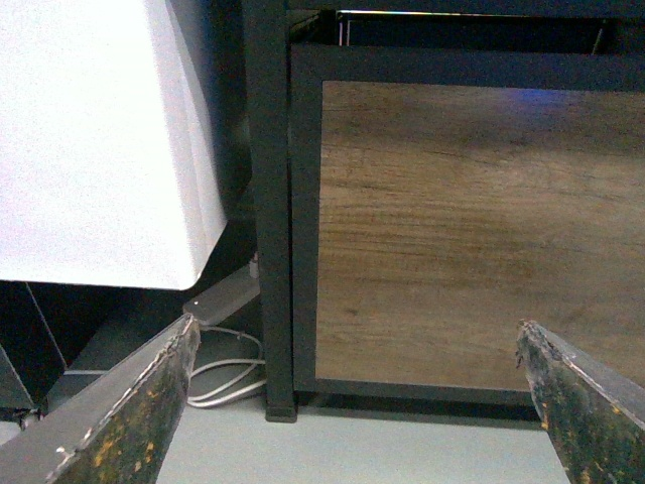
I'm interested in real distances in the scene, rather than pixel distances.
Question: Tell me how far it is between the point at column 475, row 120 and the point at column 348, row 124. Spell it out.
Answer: eleven centimetres

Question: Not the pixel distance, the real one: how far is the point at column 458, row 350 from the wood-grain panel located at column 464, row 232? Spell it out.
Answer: eighteen centimetres

